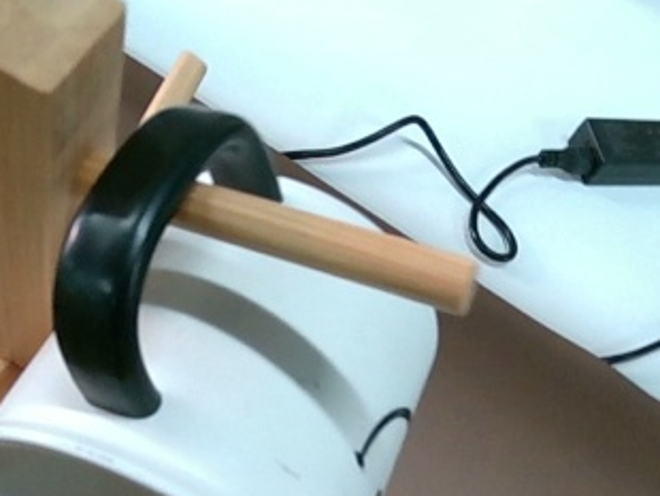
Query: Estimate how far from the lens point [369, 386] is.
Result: The camera is 17.6 cm from point [369, 386].
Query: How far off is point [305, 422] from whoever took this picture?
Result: About 16.2 cm from the camera.
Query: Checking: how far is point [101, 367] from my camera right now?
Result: Looks like 14.1 cm.
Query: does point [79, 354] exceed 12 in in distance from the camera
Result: no
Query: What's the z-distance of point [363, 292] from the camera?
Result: Around 18.3 cm.
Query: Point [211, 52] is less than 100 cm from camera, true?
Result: yes
